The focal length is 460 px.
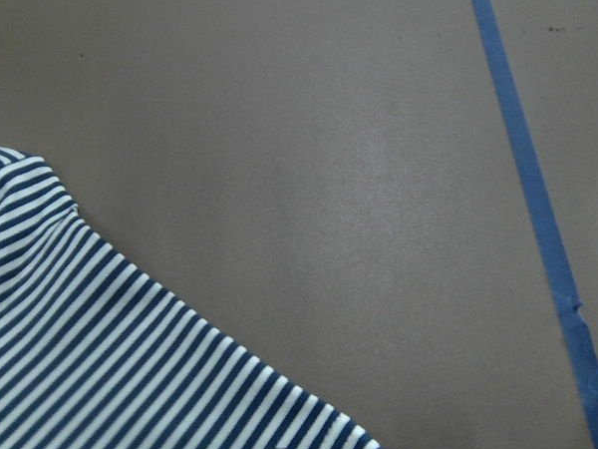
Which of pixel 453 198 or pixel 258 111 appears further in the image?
pixel 258 111

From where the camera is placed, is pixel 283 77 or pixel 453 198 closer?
pixel 453 198

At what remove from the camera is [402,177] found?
0.21m

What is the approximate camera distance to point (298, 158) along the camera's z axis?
21.6 cm

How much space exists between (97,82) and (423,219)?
0.18 meters

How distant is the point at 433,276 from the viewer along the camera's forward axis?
188 mm

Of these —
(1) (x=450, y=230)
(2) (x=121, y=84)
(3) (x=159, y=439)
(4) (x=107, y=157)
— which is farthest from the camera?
(2) (x=121, y=84)

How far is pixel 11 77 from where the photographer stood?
0.24 metres

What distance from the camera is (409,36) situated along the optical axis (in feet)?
0.81

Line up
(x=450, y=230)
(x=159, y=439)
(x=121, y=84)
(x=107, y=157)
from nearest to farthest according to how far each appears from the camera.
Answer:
(x=159, y=439) < (x=450, y=230) < (x=107, y=157) < (x=121, y=84)

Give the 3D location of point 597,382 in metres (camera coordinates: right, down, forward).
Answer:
(0.109, 0.058, 0.168)

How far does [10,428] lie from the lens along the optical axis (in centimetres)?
16.4

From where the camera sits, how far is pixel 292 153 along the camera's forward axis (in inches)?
8.55

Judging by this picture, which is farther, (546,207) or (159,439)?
(546,207)

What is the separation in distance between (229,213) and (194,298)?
41mm

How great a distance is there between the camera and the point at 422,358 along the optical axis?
0.569 feet

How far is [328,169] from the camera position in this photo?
8.37 inches

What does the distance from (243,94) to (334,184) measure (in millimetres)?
70

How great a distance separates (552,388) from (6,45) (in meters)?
0.31

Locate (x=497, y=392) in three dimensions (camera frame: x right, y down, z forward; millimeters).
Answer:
(72, 61, 167)

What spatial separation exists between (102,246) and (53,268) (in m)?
0.02

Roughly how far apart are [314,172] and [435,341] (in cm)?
9.0

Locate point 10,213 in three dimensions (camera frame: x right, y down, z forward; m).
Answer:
(-0.124, -0.005, 0.196)
